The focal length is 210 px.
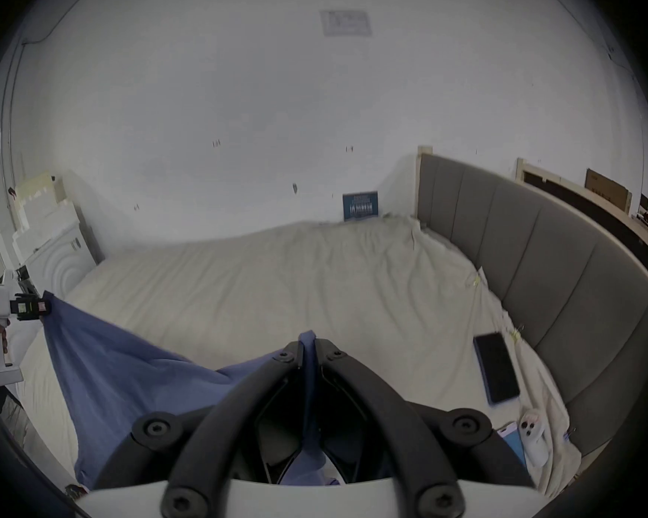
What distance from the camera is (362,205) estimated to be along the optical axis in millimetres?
1026

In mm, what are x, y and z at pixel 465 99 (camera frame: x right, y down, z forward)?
(754, -815, 724)

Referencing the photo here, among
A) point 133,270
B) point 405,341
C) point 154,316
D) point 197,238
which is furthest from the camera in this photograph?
point 197,238

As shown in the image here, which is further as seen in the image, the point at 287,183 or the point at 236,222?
the point at 236,222

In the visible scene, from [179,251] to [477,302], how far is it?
1.244 metres

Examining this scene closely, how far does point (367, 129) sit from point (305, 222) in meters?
0.539

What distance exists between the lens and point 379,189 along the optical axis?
0.989m

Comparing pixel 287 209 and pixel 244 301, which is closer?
pixel 244 301

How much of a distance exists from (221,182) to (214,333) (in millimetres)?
745

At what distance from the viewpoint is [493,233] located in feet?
1.460

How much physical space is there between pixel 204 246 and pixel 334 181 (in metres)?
0.714

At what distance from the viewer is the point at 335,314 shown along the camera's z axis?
50.9cm

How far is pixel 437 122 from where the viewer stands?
808 millimetres

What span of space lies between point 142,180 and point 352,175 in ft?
3.786

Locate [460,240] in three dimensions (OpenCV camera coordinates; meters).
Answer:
(0.451, -0.056, 0.608)

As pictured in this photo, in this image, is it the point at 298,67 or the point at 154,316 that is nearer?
the point at 154,316

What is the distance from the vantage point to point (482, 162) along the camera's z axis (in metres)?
0.912

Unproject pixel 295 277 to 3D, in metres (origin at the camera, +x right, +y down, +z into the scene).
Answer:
(-0.087, 0.058, 0.649)

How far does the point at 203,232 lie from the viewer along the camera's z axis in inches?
40.75

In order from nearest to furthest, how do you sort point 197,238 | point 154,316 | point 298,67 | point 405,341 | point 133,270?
point 405,341, point 154,316, point 298,67, point 133,270, point 197,238

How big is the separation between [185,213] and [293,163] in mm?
644

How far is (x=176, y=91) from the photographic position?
0.623 meters

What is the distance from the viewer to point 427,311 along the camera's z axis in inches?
18.43
